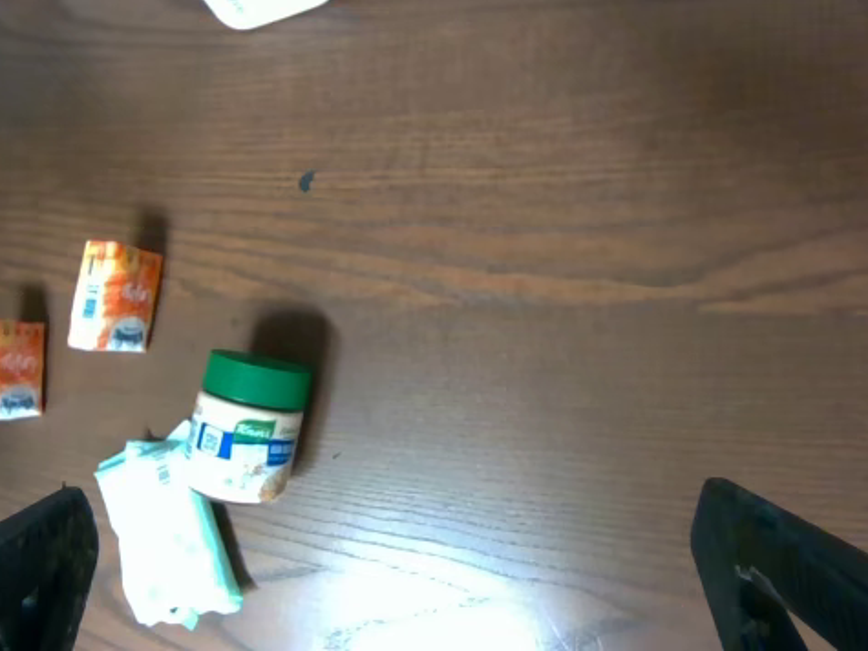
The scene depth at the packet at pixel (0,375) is 432 millimeters.
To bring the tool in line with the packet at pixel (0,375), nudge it left.
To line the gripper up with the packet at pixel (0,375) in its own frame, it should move 283 millimeters left and 146 millimeters down.
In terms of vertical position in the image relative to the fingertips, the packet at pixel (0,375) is further up.
